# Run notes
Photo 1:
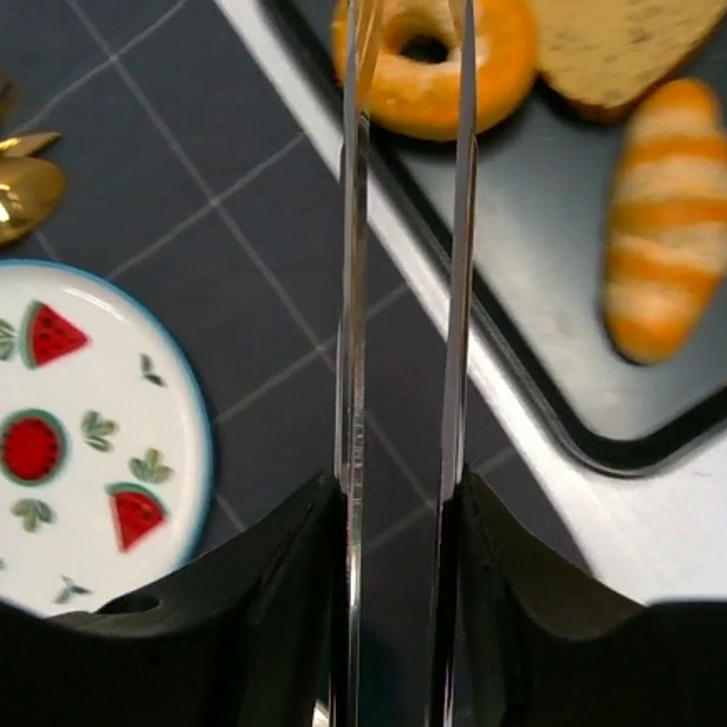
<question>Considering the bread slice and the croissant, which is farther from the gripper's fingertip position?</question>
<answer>bread slice</answer>
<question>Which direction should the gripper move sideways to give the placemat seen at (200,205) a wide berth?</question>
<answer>right</answer>
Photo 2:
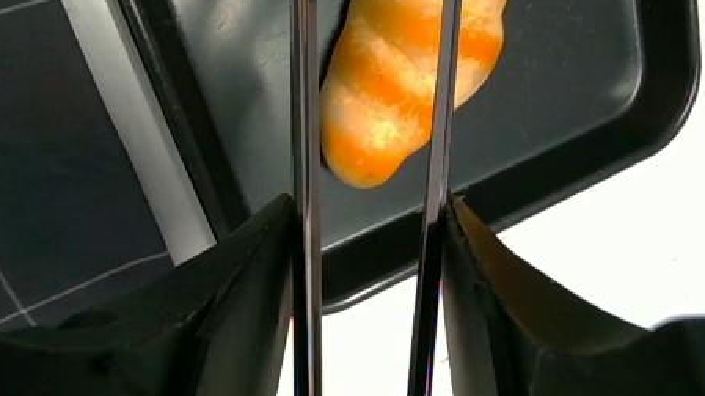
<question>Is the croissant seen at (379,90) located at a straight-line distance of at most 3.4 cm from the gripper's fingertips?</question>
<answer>Nope</answer>
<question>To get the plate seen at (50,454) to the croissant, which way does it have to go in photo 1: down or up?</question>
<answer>up</answer>
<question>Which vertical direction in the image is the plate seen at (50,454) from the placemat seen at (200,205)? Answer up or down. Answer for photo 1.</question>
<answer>down</answer>
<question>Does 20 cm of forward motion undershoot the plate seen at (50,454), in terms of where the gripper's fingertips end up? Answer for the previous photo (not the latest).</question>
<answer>Nope</answer>
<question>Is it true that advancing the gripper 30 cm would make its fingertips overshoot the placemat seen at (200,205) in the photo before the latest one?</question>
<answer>Yep</answer>
